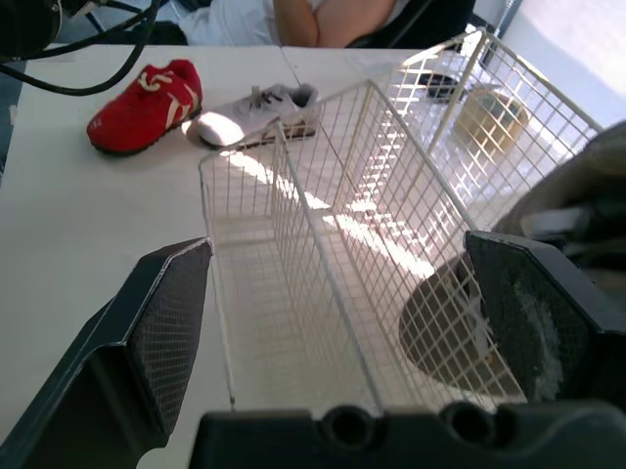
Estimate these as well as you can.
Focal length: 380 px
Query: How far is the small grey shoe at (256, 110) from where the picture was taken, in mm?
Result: 480 mm.
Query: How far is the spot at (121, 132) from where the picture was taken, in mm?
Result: 436 mm.
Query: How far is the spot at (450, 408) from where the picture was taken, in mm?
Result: 50 mm.
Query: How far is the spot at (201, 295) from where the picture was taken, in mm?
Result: 96 mm.
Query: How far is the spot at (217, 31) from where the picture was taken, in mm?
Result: 1023 mm.
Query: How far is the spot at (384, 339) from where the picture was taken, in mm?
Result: 355 mm.
